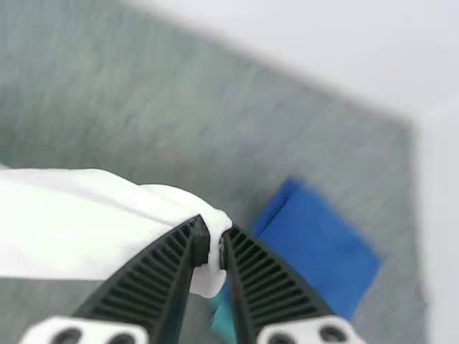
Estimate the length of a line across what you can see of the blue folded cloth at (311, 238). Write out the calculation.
True span ~ 14.5 cm
Endpoints: (271, 201), (367, 290)
Span in the image = sqrt((367 - 271)**2 + (290 - 201)**2) = 131 px
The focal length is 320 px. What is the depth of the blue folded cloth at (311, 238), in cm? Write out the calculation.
Depth = focal length * true span / span in the image = 320 * 14.5 / 131 = 35.4 cm
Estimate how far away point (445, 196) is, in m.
0.523
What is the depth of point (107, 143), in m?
0.368
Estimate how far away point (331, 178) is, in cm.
49.0
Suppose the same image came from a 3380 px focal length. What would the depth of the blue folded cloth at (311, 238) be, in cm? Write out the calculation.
Depth = focal length * true span / span in the image = 3380 * 14.5 / 131 = 374.1 cm
